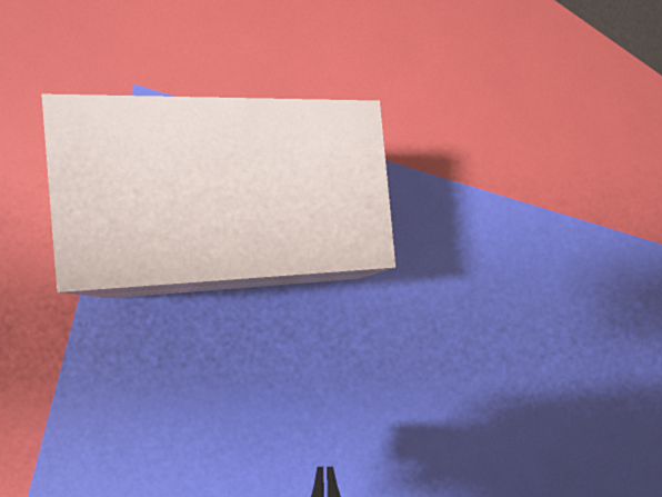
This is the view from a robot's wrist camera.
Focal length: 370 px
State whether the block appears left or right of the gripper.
left
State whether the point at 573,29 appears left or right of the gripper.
right
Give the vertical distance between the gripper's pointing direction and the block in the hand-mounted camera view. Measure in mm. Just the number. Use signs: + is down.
-88
